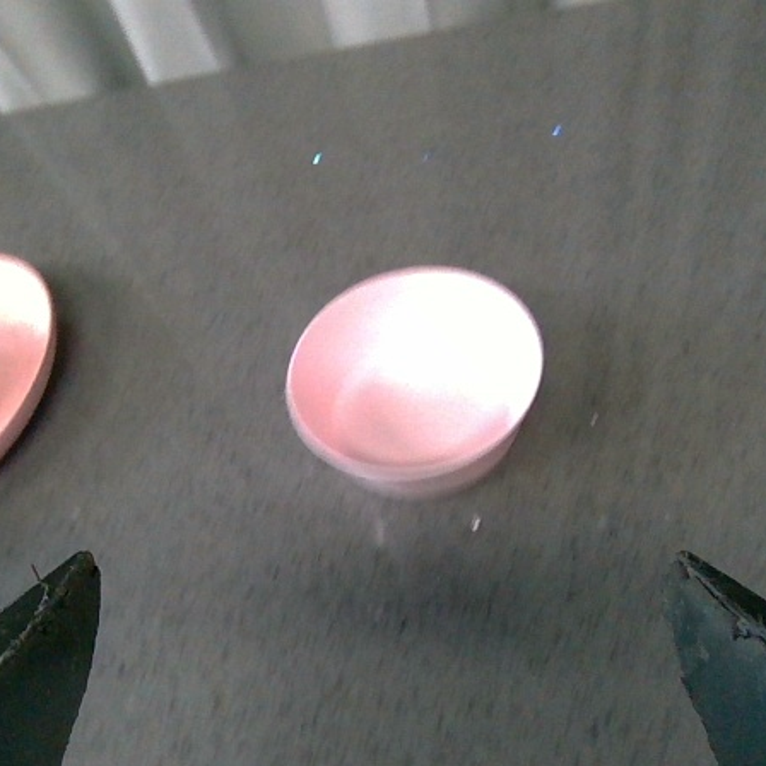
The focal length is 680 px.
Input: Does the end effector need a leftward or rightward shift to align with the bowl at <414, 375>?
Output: right
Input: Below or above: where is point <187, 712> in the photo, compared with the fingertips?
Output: below
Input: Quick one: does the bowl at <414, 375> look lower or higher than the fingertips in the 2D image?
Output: higher
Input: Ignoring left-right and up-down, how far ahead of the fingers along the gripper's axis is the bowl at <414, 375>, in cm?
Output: about 25.6 centimeters
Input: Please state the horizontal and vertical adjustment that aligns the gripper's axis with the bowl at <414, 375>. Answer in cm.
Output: right by 3.9 centimeters, then down by 9.5 centimeters
